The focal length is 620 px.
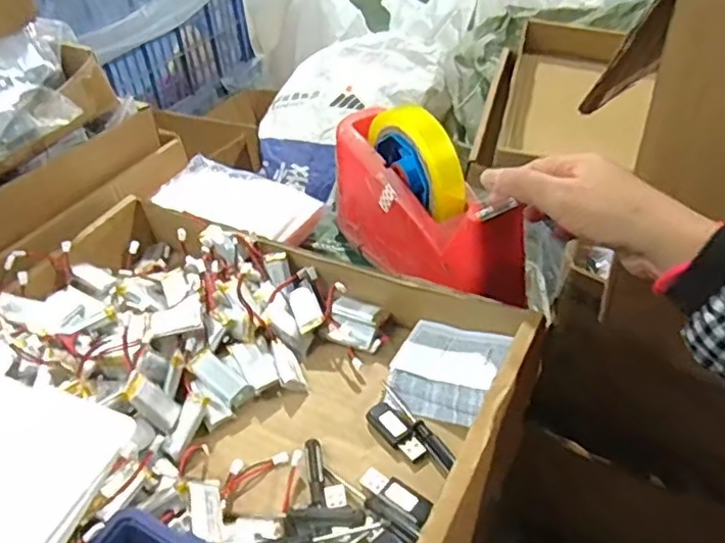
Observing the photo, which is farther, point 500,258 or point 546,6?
point 546,6

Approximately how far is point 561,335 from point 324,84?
74.5 centimetres

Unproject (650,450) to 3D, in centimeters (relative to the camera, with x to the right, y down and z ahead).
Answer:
(36.3, 22.5, 81.2)

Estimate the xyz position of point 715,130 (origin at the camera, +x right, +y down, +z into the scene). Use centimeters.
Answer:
(26.9, -10.8, 48.1)

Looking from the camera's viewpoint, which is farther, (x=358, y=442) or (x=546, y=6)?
(x=546, y=6)

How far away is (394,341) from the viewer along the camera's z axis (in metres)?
0.471

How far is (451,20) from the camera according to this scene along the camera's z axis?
1568 millimetres

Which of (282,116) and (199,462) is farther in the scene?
(282,116)

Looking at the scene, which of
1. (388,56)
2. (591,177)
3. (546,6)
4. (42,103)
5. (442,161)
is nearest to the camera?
(591,177)

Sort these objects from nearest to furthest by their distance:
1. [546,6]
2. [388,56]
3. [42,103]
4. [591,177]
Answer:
1. [591,177]
2. [42,103]
3. [388,56]
4. [546,6]

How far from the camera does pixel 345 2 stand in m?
1.618

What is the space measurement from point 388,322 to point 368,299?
0.023 m

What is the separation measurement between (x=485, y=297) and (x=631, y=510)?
0.782m

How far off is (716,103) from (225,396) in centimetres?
41.9

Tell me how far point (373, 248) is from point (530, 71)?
74.4 centimetres

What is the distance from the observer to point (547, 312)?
824 mm

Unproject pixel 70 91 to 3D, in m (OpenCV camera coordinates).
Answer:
(-0.260, -0.160, 0.528)

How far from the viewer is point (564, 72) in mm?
1110

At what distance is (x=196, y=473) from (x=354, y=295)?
0.170 meters

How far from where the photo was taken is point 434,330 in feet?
1.468

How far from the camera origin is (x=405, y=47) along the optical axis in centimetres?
124.5

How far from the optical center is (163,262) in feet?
1.746

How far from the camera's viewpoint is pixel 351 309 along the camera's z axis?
1.543 feet
